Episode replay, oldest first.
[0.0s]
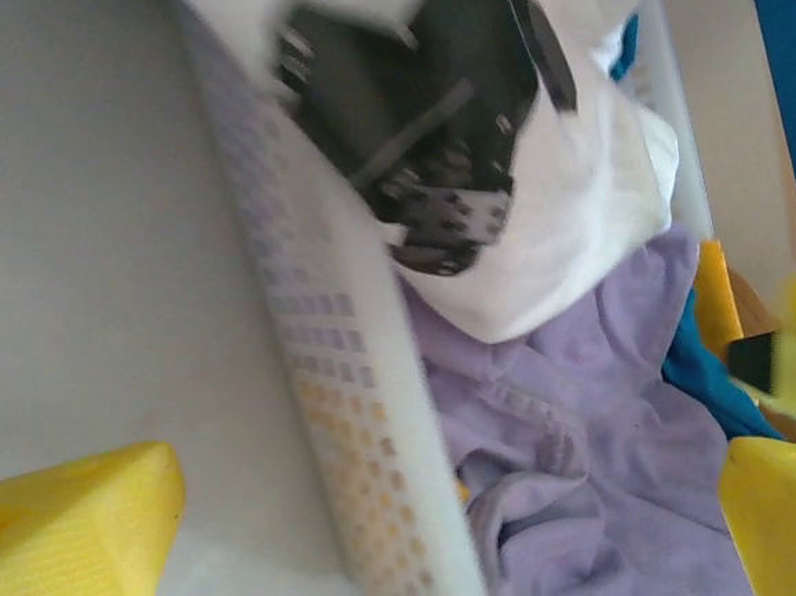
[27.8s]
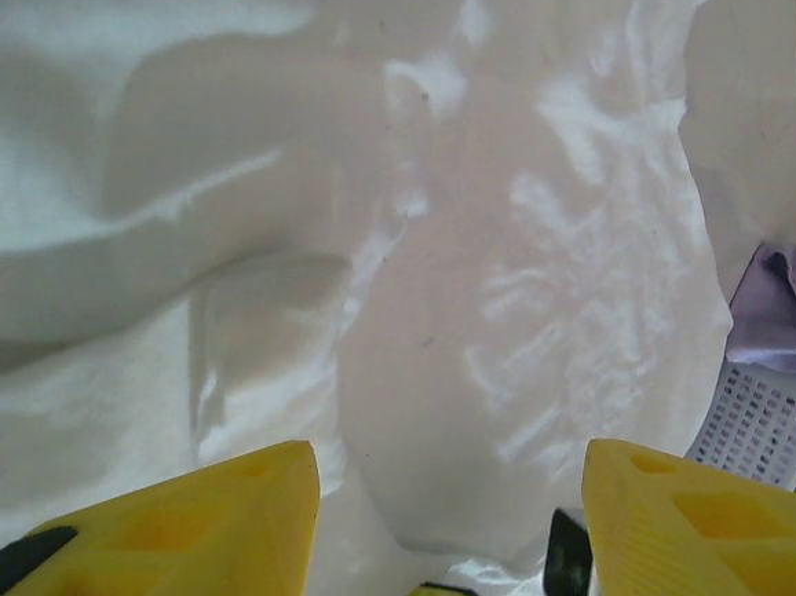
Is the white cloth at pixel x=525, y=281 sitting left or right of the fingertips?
From what I can see, right.
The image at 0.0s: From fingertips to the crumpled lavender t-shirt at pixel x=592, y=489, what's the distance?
My estimate: 15.6 centimeters.
